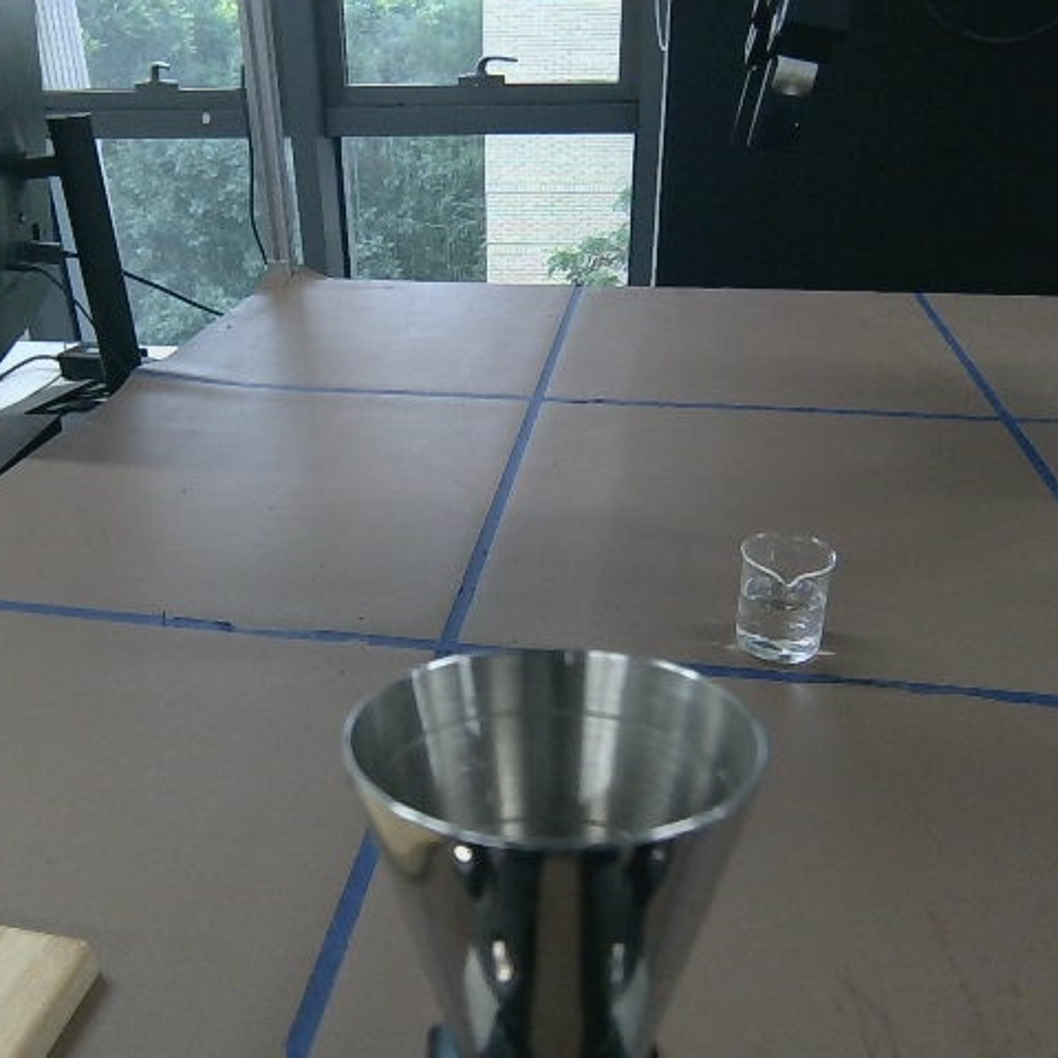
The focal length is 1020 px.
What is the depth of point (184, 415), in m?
0.921
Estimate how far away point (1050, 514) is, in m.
0.713
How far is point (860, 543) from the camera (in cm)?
68.3
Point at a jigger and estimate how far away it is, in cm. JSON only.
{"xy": [576, 924], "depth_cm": 19.9}
